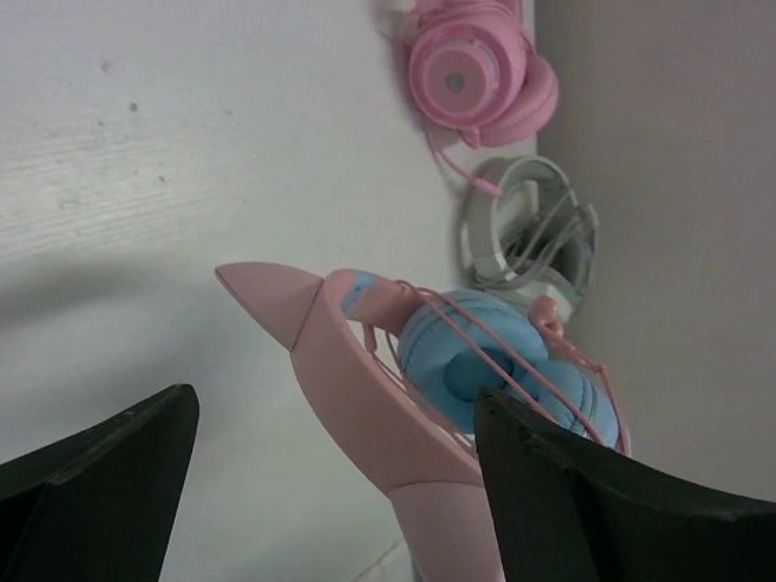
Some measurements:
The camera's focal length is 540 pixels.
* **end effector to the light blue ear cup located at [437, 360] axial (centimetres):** 6.3
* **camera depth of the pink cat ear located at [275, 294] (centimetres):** 19.5
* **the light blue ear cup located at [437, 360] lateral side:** right
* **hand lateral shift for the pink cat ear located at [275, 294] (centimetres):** left: 2.2
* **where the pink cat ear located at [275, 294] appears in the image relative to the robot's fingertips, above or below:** above
